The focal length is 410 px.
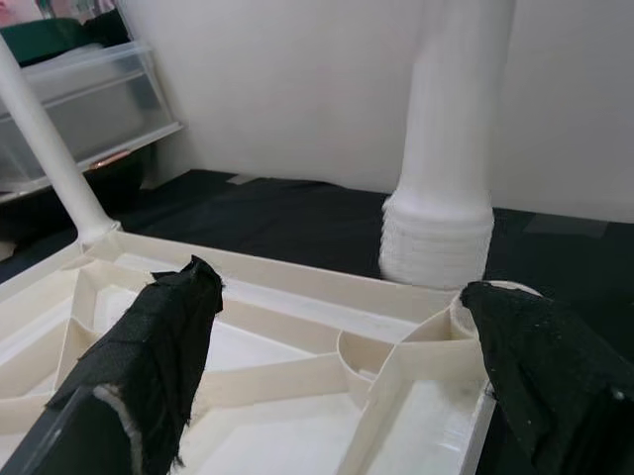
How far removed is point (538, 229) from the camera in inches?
14.53

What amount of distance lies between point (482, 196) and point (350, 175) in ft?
0.99

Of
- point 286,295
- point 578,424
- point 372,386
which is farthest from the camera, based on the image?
point 286,295

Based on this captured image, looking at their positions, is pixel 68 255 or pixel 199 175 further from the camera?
pixel 199 175

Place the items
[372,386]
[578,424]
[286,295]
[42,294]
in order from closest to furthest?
[578,424] → [372,386] → [286,295] → [42,294]

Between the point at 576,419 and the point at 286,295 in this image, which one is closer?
the point at 576,419

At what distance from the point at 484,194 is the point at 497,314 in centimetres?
18.3

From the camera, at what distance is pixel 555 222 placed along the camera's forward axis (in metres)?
0.37

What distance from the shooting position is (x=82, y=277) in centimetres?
42.8

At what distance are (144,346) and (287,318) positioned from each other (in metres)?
0.24

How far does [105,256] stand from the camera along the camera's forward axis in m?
0.47

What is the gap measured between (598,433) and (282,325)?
0.824 feet

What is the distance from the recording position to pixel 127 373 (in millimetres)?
61

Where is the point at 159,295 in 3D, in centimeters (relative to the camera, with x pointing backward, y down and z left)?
(-8.0, 1.2, 3.2)

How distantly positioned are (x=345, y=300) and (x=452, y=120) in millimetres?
153

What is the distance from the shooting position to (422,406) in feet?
0.70

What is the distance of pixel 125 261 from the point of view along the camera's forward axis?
45.9 cm

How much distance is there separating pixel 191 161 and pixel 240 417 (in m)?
0.59

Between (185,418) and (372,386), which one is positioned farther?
(372,386)

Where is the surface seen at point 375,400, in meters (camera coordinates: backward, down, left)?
(-0.217, 0.088, -0.029)

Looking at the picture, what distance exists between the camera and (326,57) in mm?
480

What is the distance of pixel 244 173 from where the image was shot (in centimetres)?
68.0

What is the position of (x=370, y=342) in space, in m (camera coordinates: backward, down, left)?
(-0.250, 0.066, -0.030)
